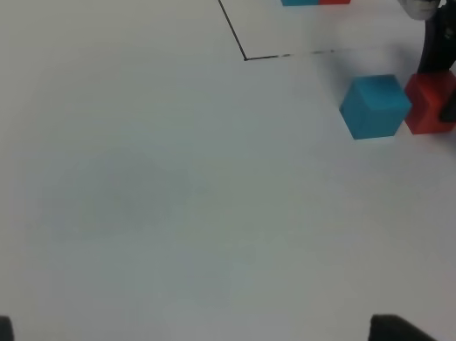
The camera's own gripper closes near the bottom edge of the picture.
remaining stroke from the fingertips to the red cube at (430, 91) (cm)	36
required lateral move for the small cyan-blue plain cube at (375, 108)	right
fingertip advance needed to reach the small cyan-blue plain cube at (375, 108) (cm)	33
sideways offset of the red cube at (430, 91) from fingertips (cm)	21 to the right
